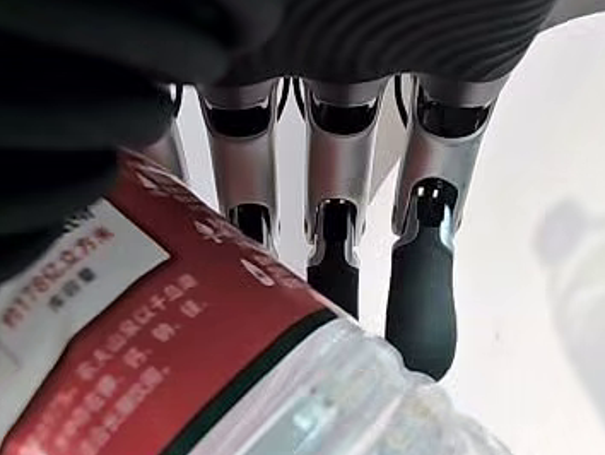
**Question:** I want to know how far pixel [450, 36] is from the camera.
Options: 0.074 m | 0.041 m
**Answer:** 0.074 m

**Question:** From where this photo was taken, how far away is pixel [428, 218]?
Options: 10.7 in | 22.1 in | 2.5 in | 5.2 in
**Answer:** 5.2 in

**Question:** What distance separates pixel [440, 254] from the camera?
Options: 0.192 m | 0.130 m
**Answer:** 0.130 m

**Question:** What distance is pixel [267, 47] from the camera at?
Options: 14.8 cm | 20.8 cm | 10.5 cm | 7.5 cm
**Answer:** 7.5 cm

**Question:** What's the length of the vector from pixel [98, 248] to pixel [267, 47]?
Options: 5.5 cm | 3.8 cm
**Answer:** 3.8 cm

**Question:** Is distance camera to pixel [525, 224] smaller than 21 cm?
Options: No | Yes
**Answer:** No

